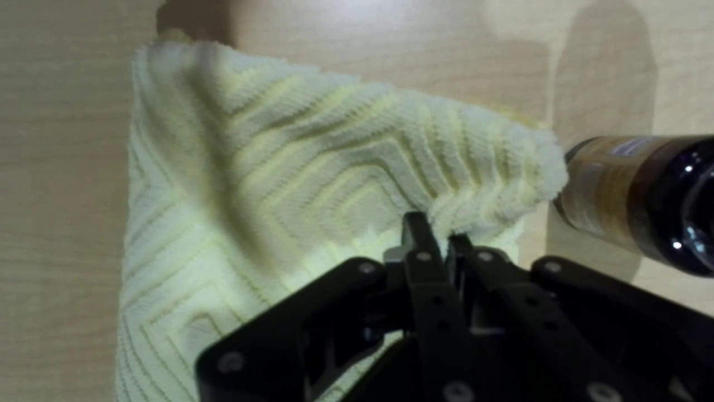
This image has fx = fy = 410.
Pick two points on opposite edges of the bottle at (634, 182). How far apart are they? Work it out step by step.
True size ≈ 4.3 cm
Edge pixels: (634, 136), (634, 251)
Size in pixels = 251 - 136 = 115 px
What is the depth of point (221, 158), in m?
0.167
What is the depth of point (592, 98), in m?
0.188
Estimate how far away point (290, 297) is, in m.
0.107
